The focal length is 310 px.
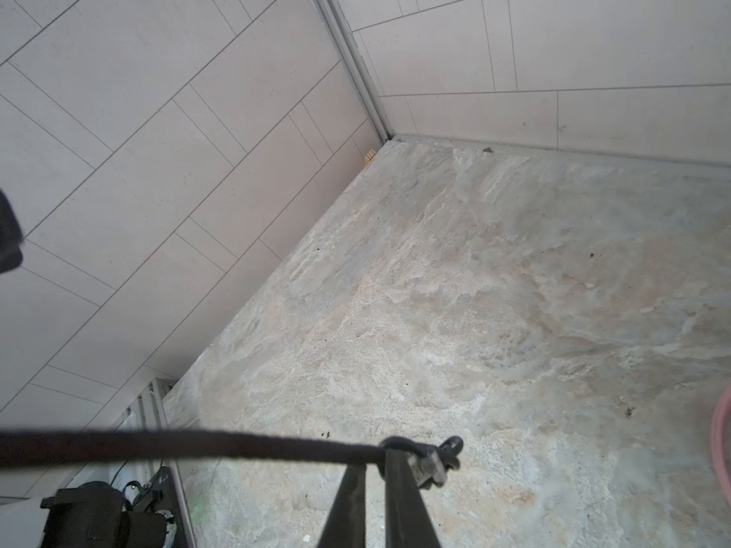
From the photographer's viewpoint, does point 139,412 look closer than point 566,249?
No

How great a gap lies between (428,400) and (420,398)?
1.1cm

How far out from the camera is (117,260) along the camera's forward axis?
55.7 cm

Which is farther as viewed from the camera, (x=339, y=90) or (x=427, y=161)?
(x=339, y=90)

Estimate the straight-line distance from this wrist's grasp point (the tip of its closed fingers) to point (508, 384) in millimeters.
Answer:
278

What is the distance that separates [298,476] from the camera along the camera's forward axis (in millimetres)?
376

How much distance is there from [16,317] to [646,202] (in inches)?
35.51

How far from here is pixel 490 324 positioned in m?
0.364

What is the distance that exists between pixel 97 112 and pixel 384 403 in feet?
1.892

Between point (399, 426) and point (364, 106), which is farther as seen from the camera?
point (364, 106)

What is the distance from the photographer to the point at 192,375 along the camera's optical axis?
60.1 cm

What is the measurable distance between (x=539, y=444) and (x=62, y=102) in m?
0.727

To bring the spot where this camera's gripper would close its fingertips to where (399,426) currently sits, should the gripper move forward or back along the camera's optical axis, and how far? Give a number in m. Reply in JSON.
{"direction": "forward", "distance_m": 0.258}

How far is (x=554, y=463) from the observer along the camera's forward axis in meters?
0.262

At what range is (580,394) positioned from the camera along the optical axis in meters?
0.281

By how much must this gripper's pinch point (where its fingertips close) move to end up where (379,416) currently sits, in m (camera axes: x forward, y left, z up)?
(0.278, -0.015, -0.109)

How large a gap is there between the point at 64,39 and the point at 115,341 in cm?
44.4

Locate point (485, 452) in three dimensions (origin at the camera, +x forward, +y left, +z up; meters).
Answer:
(0.293, -0.121, -0.168)

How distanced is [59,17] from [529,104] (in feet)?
2.155

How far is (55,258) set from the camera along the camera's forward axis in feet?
1.669

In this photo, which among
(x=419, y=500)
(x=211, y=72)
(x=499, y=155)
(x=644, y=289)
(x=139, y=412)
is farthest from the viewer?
(x=139, y=412)

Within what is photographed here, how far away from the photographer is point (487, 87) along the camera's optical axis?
509 millimetres

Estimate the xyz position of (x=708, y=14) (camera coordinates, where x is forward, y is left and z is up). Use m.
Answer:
(0.295, -0.322, 0.226)

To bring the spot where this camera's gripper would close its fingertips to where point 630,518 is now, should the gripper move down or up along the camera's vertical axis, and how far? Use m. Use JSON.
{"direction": "down", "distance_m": 0.122}

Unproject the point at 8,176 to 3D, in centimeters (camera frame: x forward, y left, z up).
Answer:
(45.7, 49.5, 12.8)

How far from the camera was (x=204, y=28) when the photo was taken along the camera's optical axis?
0.533m

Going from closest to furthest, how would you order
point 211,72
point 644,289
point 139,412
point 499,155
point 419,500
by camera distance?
point 419,500
point 644,289
point 499,155
point 211,72
point 139,412
